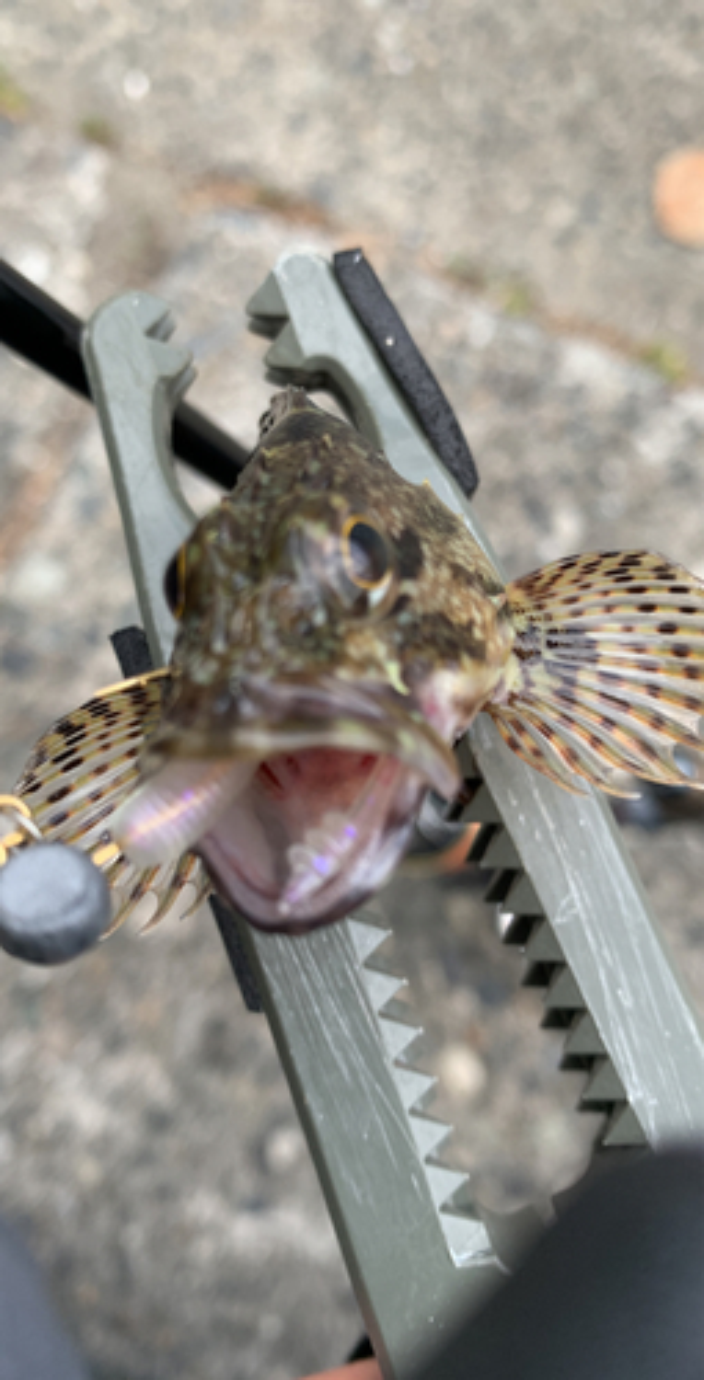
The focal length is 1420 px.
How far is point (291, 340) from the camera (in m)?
0.196
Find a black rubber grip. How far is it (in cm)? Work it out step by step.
Pixel: (407, 365)
Edge pixels: (343, 249), (476, 489)
Size in the image = √((476 − 343)² + (489 − 249)²) = 274 px
Actual size ≈ 3.8 cm
Distance from the camera = focal length × actual size / size in the image = 1420 × 3.8 / 274 = 19.7 cm
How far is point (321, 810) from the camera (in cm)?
13.7
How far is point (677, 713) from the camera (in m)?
0.185
